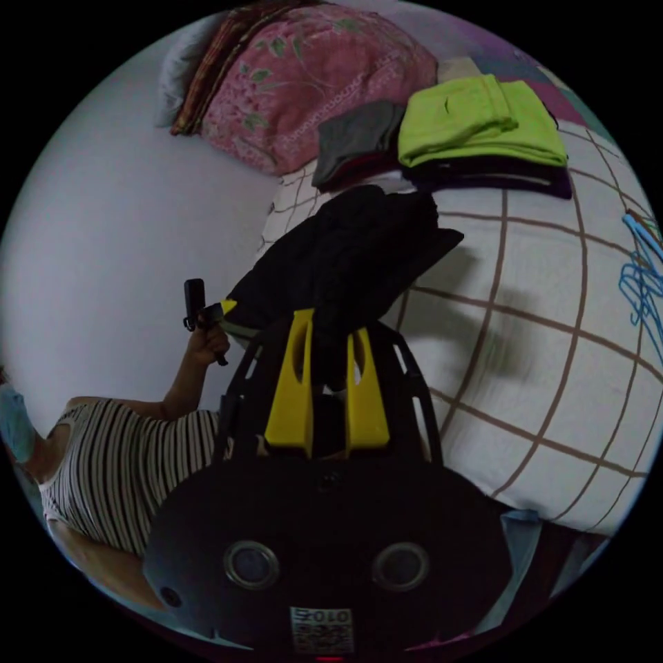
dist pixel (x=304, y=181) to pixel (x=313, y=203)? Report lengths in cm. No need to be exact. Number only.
24
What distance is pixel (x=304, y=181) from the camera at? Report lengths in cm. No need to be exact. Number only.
80
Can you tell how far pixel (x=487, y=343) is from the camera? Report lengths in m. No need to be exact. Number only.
0.27
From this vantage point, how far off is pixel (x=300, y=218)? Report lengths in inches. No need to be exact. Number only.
31
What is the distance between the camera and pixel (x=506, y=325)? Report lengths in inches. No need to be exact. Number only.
10
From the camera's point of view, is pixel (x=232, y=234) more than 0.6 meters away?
yes
